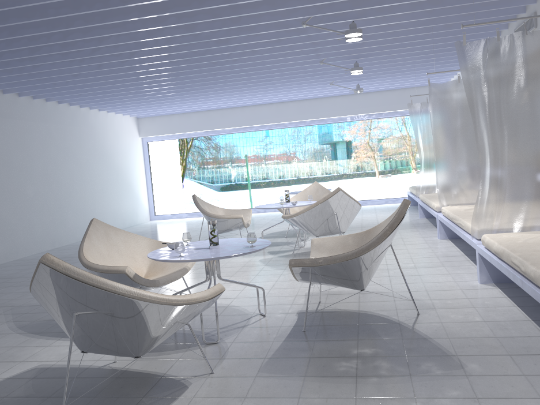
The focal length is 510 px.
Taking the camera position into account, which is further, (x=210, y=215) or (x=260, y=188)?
(x=260, y=188)

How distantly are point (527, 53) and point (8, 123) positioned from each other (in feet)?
22.8

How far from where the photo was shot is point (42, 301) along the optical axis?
7.71 feet

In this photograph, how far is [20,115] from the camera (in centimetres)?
790

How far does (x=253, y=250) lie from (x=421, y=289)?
1532mm

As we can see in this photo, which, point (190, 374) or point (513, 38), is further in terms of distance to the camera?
point (513, 38)

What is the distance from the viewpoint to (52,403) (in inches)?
96.3

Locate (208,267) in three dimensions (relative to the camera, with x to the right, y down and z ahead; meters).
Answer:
(-0.40, 0.43, 3.38)

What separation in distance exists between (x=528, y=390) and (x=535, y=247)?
1.24 meters

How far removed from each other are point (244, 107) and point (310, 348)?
9202mm

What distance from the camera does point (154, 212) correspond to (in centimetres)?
1233

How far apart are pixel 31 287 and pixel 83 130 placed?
26.1 ft

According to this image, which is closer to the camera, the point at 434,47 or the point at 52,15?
the point at 52,15

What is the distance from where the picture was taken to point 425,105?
8.19 meters

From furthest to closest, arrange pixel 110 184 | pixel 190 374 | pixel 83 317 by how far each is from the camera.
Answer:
pixel 110 184 > pixel 190 374 > pixel 83 317

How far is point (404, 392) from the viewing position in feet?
7.41

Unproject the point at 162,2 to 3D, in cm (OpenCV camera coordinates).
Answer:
(-94, -175, 448)

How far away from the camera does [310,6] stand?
4936 mm

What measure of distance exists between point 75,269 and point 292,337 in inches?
57.0

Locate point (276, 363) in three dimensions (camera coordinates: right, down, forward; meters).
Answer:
(0.04, 0.85, 2.71)

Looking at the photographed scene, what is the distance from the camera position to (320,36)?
19.6 ft

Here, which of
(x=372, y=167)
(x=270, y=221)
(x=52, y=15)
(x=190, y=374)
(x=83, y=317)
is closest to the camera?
(x=83, y=317)

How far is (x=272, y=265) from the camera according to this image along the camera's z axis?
540 cm
